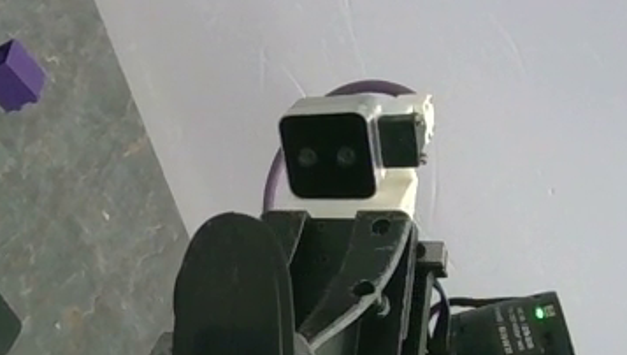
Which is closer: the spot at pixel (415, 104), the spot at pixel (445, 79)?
spot at pixel (415, 104)
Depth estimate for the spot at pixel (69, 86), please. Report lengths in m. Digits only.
0.695
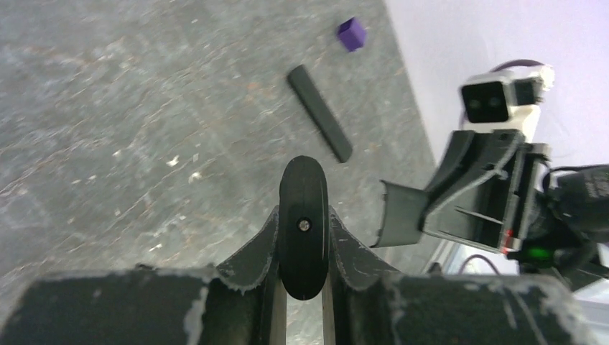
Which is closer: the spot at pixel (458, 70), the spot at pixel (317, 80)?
spot at pixel (317, 80)
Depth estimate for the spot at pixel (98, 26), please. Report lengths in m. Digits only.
0.256
